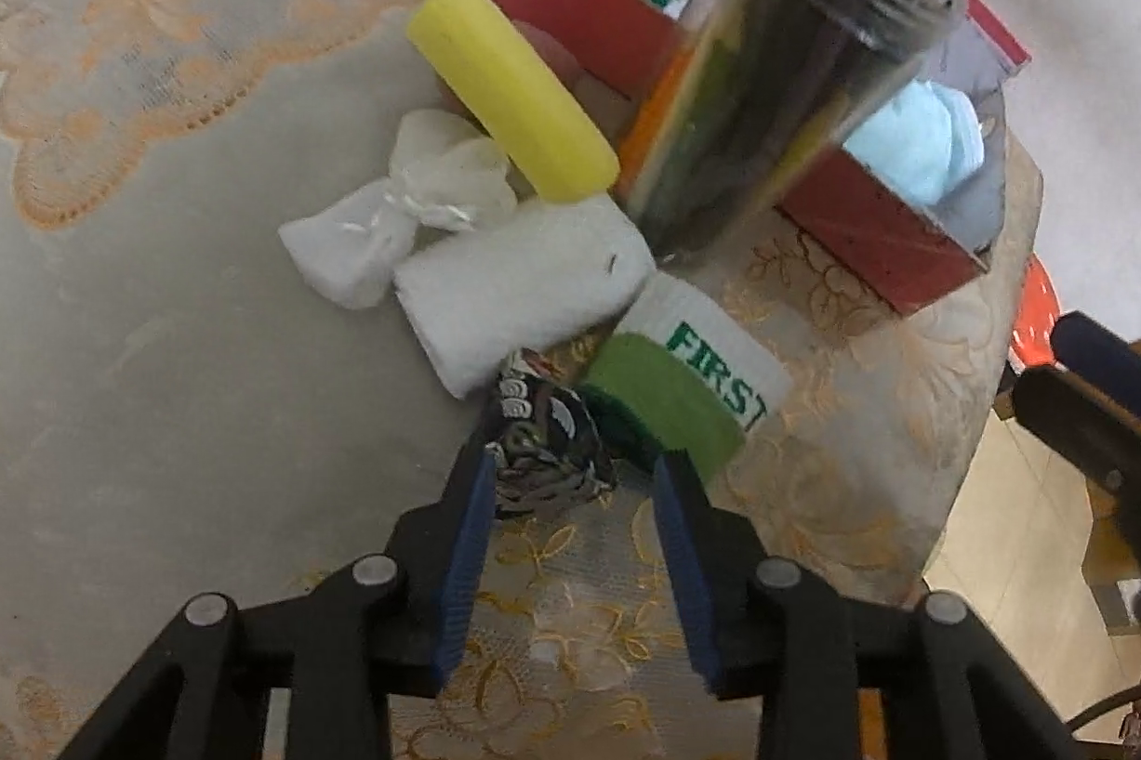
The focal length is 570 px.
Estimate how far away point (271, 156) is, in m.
0.181
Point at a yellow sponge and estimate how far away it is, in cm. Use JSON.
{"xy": [461, 32], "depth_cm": 12.4}
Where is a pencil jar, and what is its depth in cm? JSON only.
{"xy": [802, 28], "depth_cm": 10.5}
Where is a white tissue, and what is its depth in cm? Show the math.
Pixel: (477, 296)
Opposite edges: (497, 228), (559, 341)
Apparent size = √((559 − 497)² + (341 − 228)²) = 129 px
Real size ≈ 3.9 cm
Distance from the camera = focal length × real size ÷ apparent size = 570 × 3.9 ÷ 129 = 17.2 cm
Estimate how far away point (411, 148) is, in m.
0.170
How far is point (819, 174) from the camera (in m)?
0.201
